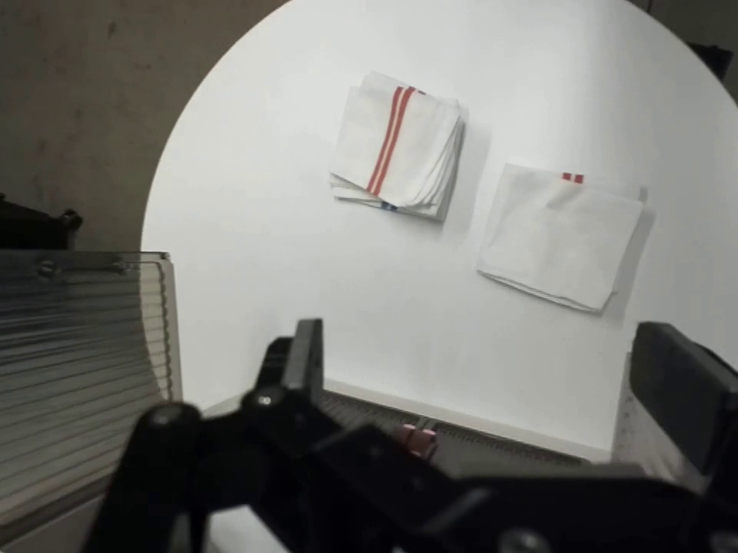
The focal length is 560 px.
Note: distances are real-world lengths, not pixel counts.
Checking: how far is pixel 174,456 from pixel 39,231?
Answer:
around 210.0 centimeters
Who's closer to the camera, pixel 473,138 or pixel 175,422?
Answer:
pixel 175,422
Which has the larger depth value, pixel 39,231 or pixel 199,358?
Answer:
pixel 39,231
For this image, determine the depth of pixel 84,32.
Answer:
around 198.0 centimeters
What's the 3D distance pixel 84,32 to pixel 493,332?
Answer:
around 192.8 centimeters
